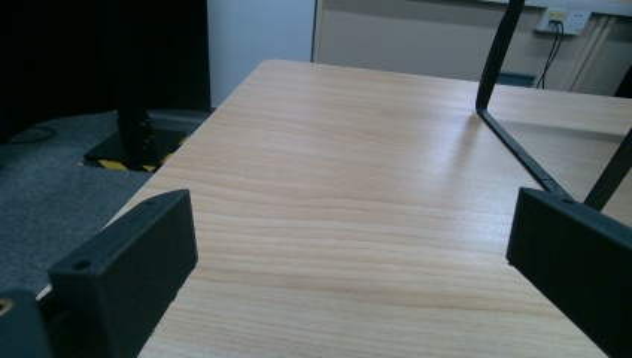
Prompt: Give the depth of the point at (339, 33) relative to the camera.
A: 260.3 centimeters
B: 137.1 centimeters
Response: B

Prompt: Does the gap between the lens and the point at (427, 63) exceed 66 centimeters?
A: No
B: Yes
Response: B

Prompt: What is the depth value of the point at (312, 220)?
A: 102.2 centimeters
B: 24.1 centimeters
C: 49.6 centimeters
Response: B

